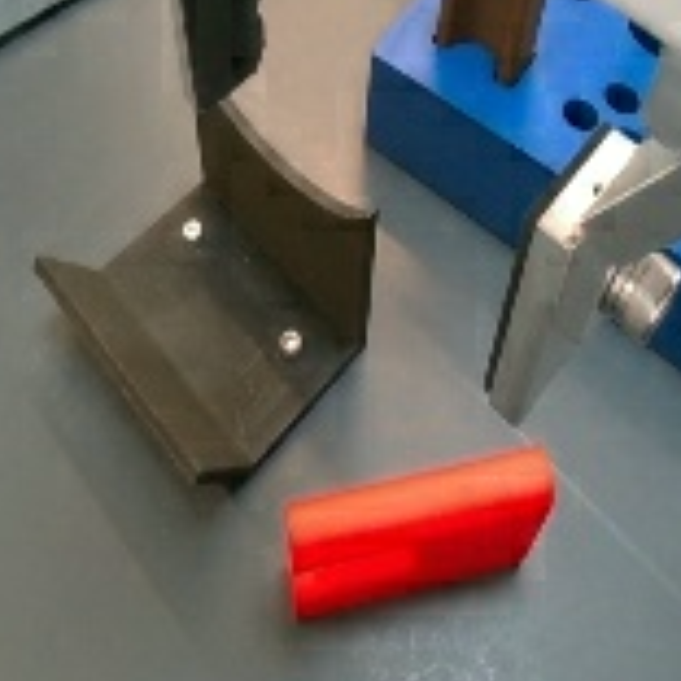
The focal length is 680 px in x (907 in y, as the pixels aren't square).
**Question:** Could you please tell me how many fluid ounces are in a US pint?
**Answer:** There are 16 US fluid ounces in a US pint.

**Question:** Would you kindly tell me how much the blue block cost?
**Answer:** Sorry, I can't tell from a photo.

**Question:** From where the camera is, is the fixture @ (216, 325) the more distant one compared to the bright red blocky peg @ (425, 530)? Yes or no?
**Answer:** yes

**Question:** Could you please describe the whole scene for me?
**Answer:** A dark, angled bracket with two shiny screws sits on a grey surface, with a red block lying near it. Behind them is a blue block with round holes and a brown piece standing on it. Parts that look like gripper fingers, one dark and one metallic, reach in from the top and the right.

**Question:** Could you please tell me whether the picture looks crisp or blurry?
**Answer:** The picture looks rather soft and blurry, as if it were taken at low resolution.

